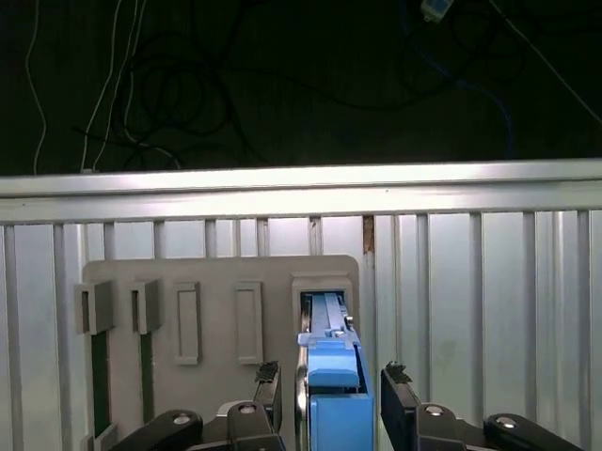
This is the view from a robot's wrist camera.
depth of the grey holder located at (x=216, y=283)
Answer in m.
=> 0.274 m
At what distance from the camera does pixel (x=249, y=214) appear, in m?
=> 0.282 m
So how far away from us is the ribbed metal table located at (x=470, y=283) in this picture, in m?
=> 0.278 m
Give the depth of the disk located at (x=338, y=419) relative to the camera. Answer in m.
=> 0.122 m
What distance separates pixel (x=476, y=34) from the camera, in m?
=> 1.083 m
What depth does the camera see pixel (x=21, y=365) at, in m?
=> 0.289 m
